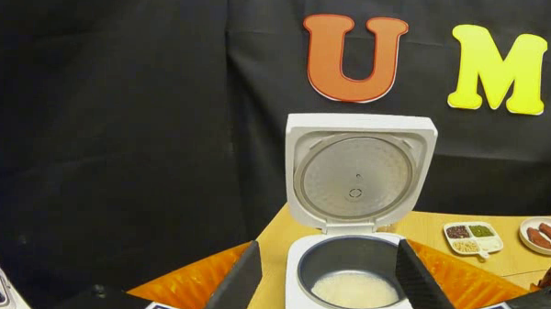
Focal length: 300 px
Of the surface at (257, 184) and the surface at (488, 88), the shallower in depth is the surface at (488, 88).
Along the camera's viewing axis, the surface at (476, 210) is 32.7 inches out.
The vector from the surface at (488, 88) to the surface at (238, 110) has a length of 32.4 inches.
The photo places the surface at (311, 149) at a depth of 17.2 inches.
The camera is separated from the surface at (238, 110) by 38.5 inches.
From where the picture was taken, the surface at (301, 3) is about 32.2 inches away.
